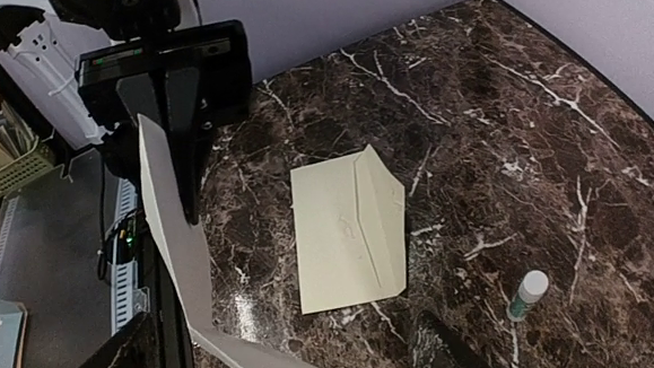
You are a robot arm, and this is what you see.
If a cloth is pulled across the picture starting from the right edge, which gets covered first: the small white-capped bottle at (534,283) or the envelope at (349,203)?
the small white-capped bottle
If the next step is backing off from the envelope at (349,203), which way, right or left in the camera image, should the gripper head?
left
